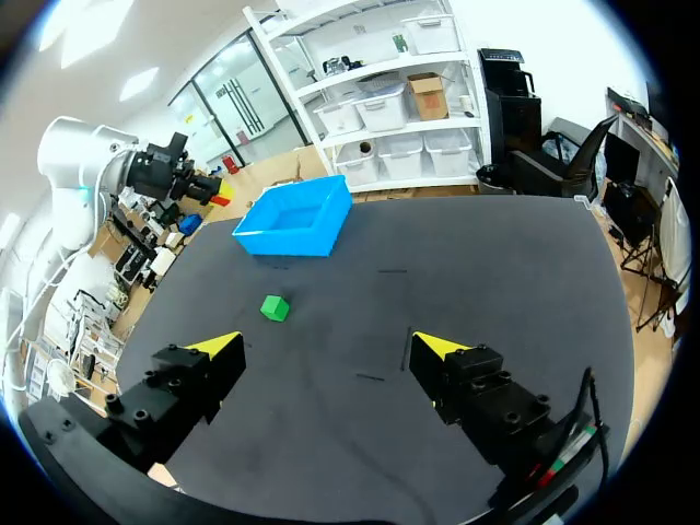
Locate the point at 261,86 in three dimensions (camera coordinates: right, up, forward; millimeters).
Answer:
(-1154, 2605, 2741)

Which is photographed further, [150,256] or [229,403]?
[150,256]

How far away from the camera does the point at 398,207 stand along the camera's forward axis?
436mm

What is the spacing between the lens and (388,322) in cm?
29.0

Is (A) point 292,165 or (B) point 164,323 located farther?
(A) point 292,165

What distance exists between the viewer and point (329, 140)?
1417mm

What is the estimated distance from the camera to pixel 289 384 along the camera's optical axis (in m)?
0.277

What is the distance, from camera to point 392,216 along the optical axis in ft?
1.404

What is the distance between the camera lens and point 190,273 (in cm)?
58.2

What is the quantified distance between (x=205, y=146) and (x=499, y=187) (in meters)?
4.820

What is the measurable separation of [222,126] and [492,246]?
14.697ft

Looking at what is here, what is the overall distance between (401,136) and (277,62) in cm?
96.0

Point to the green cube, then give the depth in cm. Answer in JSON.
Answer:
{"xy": [275, 310], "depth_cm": 34.0}

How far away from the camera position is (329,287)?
0.369 m

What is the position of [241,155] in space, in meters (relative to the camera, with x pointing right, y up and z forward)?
(-1.801, 1.878, 3.818)

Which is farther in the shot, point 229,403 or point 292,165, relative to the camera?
point 292,165

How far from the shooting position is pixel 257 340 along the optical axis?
346 mm

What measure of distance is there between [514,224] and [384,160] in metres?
1.253
